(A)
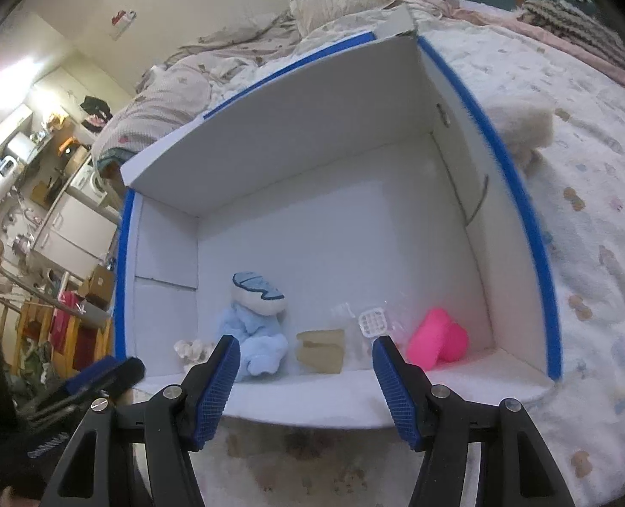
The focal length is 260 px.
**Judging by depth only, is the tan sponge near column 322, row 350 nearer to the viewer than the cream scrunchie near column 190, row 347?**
Yes.

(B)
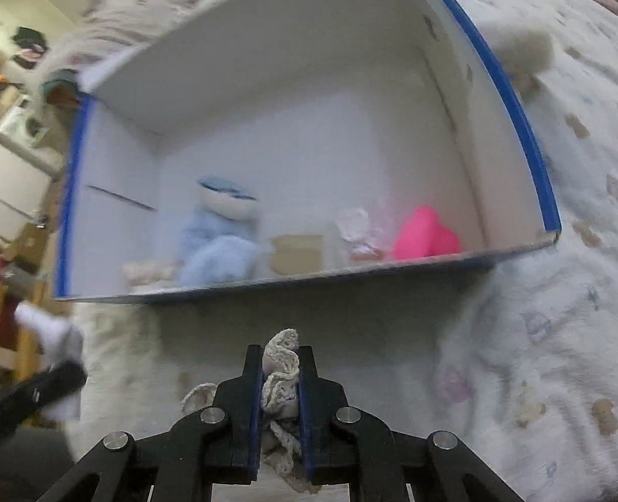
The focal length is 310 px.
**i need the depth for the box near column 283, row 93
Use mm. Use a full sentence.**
The camera's distance to the box near column 283, row 93 comes out to 296 mm.

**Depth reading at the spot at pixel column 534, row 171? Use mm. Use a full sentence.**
Judging by eye, the spot at pixel column 534, row 171 is 104 mm from the camera.

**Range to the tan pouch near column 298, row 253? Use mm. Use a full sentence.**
In camera coordinates, the tan pouch near column 298, row 253 has a depth of 242 mm.

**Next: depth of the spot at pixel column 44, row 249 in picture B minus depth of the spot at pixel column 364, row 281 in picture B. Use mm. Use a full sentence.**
The depth of the spot at pixel column 44, row 249 in picture B exceeds that of the spot at pixel column 364, row 281 in picture B by 1356 mm.

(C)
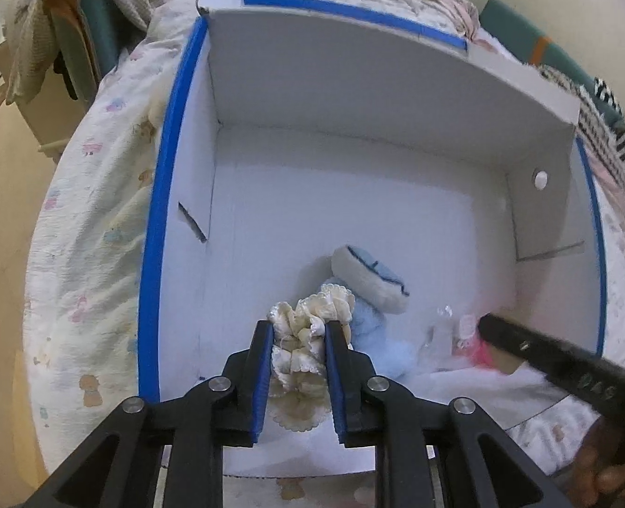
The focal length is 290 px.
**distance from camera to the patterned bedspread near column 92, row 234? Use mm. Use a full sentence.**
Seen from the camera, the patterned bedspread near column 92, row 234 lies at a depth of 204 mm.

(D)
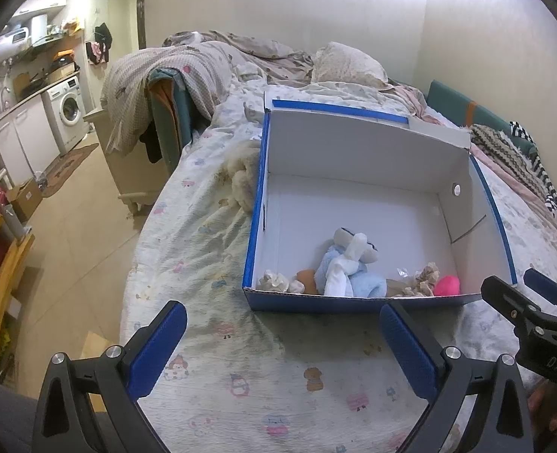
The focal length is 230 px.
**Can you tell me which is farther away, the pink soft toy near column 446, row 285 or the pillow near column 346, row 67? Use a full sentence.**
Of the two, the pink soft toy near column 446, row 285 and the pillow near column 346, row 67, the farther is the pillow.

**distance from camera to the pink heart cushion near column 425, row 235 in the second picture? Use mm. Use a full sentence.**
The camera depth at the pink heart cushion near column 425, row 235 in the second picture is 187 mm.

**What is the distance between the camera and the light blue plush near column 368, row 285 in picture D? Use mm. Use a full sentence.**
The estimated depth of the light blue plush near column 368, row 285 in picture D from the camera is 233 mm.

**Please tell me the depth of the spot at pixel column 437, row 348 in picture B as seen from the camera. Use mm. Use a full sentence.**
The camera depth at the spot at pixel column 437, row 348 in picture B is 190 mm.

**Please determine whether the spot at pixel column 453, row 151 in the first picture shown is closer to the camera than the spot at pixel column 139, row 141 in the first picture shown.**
Yes.

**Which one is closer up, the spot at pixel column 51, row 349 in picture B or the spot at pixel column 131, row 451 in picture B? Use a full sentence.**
Looking at the spot at pixel column 51, row 349 in picture B and the spot at pixel column 131, row 451 in picture B, the camera sits closer to the spot at pixel column 131, row 451 in picture B.

